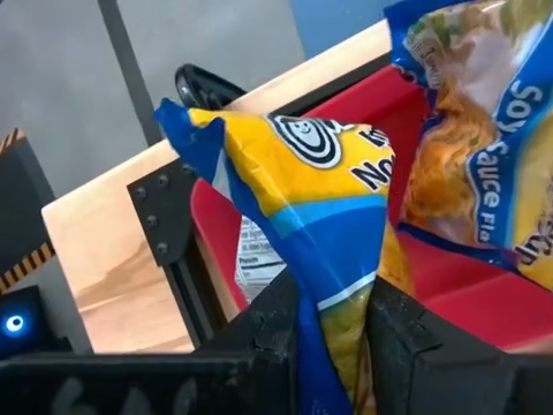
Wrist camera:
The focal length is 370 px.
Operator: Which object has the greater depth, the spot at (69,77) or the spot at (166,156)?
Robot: The spot at (69,77).
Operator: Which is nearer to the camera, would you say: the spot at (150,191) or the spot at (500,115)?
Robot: The spot at (500,115).
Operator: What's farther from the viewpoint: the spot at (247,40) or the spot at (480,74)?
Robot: The spot at (247,40).
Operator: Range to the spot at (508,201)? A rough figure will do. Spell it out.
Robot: Thirteen centimetres.
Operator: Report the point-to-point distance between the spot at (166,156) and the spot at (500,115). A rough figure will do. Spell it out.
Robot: Twenty centimetres.
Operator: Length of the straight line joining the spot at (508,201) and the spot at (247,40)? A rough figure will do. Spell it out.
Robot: One hundred fourteen centimetres.
